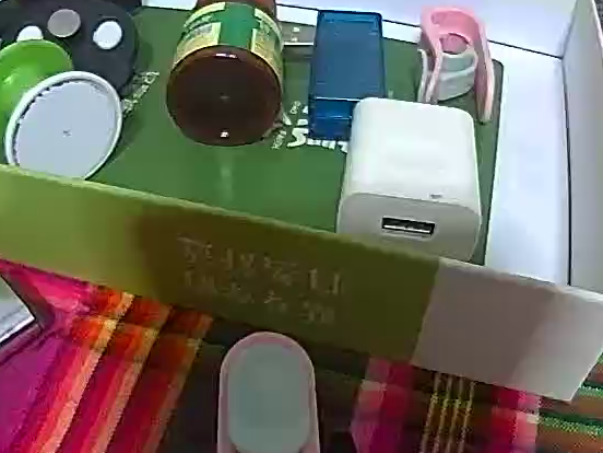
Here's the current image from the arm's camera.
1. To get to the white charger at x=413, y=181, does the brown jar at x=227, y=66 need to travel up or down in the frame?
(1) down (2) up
(1)
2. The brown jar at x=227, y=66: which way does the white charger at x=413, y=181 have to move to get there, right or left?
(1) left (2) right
(1)
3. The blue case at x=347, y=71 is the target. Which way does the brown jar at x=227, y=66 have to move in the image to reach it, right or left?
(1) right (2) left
(1)
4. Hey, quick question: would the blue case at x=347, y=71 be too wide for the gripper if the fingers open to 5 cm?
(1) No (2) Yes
(1)
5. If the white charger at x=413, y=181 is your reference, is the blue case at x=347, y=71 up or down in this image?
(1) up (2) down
(1)
